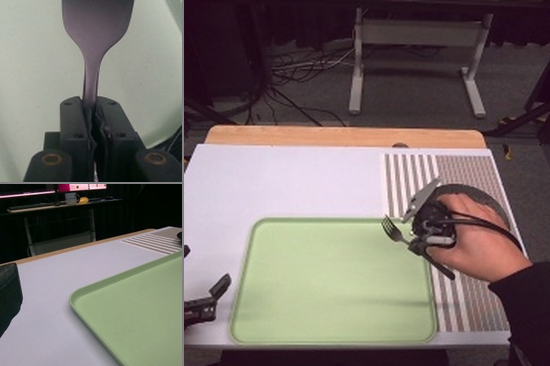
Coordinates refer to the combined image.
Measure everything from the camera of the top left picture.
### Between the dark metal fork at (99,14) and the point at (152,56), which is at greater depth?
The point at (152,56).

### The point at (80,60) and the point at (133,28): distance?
5.6 cm.

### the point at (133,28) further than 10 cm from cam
Yes.

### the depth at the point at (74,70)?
22.5 cm.

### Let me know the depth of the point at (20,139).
21.1 cm.

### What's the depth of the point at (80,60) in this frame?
22.7 cm.

